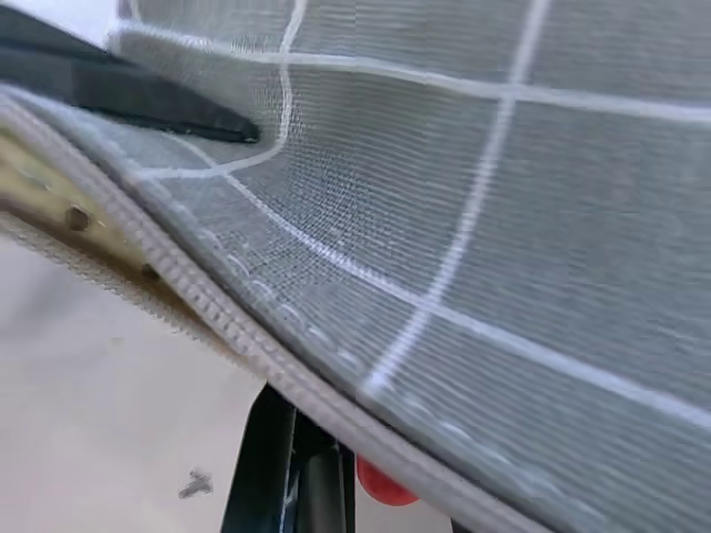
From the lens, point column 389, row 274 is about 6.7 cm away.
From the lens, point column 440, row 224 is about 7.2 cm away.
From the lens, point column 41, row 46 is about 6.9 cm away.
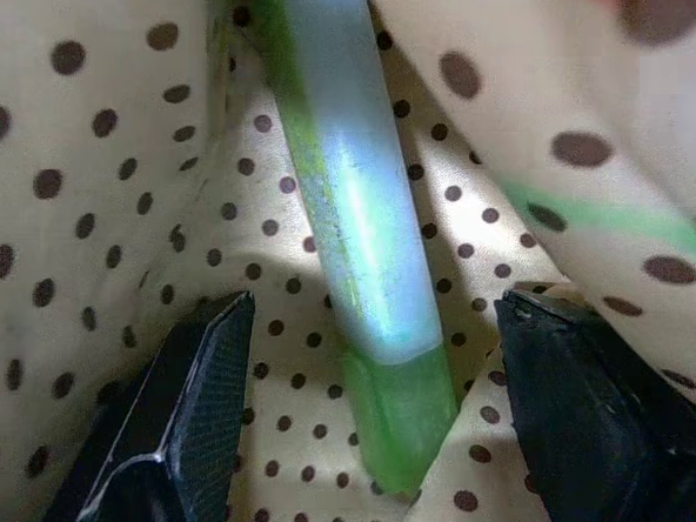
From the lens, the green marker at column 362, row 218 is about 8.5 cm away.
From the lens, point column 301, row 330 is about 10.3 cm away.
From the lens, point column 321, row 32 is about 7.6 cm away.
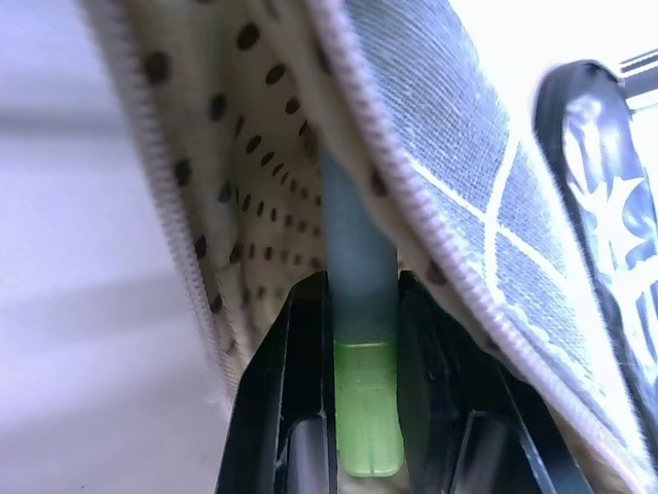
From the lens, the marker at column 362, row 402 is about 9.0 cm away.
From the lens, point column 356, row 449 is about 9.6 cm away.
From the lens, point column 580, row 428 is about 6.2 cm away.
